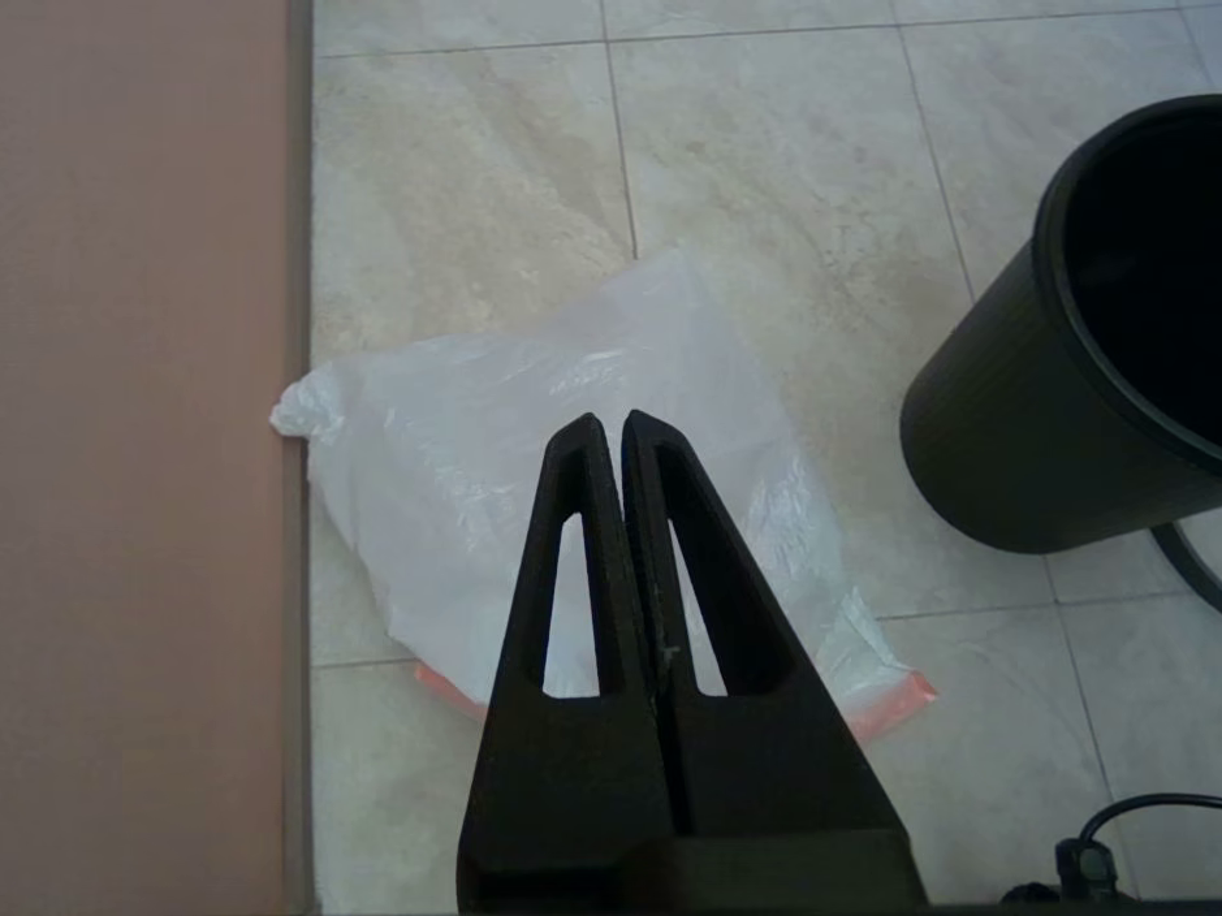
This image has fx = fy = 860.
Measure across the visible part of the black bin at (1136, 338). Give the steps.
True size ≈ 25.9 cm
Endpoints: (1136, 112), (1136, 530)
Size in pixels = 530 - 112 = 418 px
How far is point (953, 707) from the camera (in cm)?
66.7
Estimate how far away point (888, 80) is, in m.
0.889
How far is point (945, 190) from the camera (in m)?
0.840
